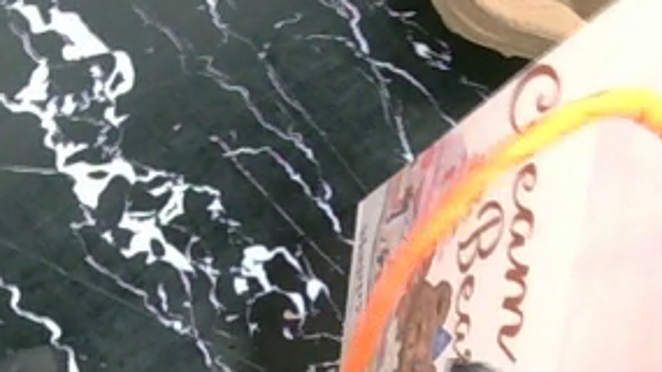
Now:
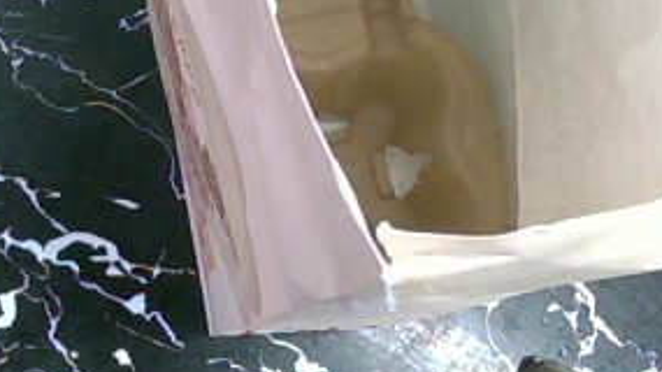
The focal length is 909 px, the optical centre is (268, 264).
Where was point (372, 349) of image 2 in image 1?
out of view
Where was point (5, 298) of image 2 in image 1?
out of view
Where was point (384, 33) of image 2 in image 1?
out of view
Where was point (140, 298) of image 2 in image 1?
out of view
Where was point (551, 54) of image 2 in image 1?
out of view
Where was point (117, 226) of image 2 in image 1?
out of view
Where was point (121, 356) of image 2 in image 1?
out of view
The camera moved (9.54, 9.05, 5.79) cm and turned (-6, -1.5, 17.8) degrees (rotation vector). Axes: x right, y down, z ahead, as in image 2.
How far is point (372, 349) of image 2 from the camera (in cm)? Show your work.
Match in image 1: out of view, so can't triangulate
Estimated depth ≈ 35.8 cm
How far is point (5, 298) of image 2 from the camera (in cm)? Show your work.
Match in image 1: out of view, so can't triangulate
Estimated depth ≈ 34.7 cm
